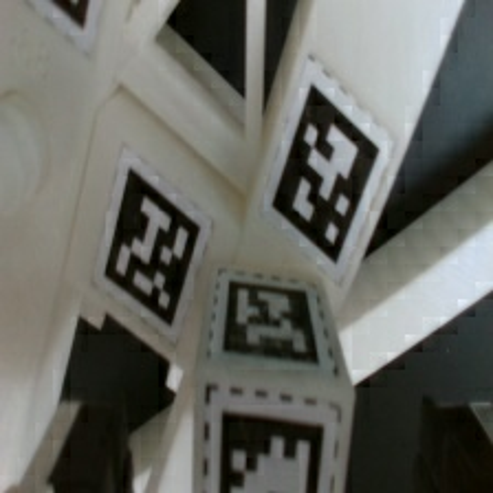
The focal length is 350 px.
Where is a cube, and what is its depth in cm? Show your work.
Position in the image: (276, 395)
Opposite edges: (196, 380), (348, 384)
Size in the image = sqrt((348 - 196)^2 + (384 - 380)^2) = 152 px
Real size ≈ 2.9 cm
Depth = focal length * real size / size in the image = 350 * 2.9 / 152 = 6.7 cm
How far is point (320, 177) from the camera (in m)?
0.090
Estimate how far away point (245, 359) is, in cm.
7.0
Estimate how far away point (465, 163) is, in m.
0.192
